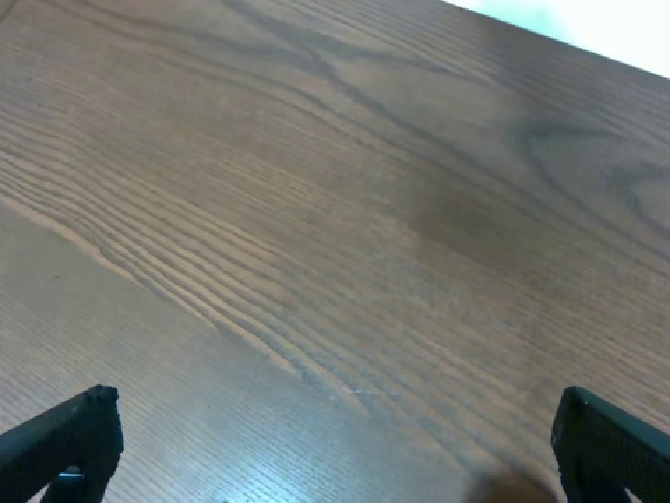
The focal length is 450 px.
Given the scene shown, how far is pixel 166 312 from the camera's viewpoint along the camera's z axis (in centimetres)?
36.9

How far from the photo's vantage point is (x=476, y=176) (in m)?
0.371

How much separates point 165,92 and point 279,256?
19.9 cm

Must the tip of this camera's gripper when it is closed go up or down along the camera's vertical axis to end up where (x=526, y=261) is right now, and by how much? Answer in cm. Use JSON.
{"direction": "up", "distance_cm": 2.6}

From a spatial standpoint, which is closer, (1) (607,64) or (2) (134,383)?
(2) (134,383)

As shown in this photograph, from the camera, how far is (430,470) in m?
0.320

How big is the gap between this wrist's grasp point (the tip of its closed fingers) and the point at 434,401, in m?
0.259

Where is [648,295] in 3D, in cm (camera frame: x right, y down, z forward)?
(23.1, 3.2, 33.4)

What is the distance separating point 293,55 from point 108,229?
0.231 m

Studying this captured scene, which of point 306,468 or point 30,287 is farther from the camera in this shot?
point 30,287

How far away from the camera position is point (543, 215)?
0.357m

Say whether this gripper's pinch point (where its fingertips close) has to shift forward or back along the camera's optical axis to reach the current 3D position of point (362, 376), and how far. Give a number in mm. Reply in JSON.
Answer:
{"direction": "forward", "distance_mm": 246}

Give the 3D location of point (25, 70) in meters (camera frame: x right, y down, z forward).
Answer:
(-0.312, -0.182, 0.449)

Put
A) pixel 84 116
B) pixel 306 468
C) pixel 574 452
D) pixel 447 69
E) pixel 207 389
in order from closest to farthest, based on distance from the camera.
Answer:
pixel 574 452 < pixel 306 468 < pixel 207 389 < pixel 447 69 < pixel 84 116

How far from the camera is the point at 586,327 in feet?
1.093

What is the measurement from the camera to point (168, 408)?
350 mm

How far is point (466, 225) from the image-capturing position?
14.25 inches

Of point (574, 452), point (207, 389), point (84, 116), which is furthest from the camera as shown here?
point (84, 116)

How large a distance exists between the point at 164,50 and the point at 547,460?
479 mm

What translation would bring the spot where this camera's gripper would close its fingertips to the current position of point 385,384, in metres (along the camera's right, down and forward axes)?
(0.040, 0.065, 0.243)

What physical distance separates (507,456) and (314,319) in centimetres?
16.8

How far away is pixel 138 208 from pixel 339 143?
18.6 centimetres

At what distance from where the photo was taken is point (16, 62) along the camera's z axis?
0.453 metres

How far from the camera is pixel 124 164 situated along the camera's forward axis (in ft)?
1.343

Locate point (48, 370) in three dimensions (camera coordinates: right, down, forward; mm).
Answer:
(-237, 99, 368)

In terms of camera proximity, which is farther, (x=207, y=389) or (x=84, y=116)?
(x=84, y=116)

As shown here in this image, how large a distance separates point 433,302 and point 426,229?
0.192 ft
